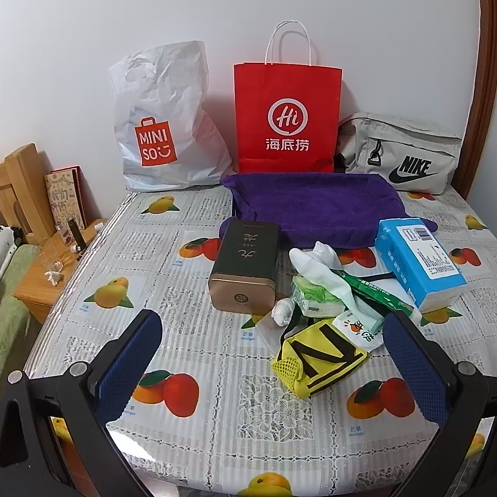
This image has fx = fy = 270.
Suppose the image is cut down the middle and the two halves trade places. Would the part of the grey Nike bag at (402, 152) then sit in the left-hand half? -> yes
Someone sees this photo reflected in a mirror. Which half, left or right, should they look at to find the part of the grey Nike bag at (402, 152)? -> left
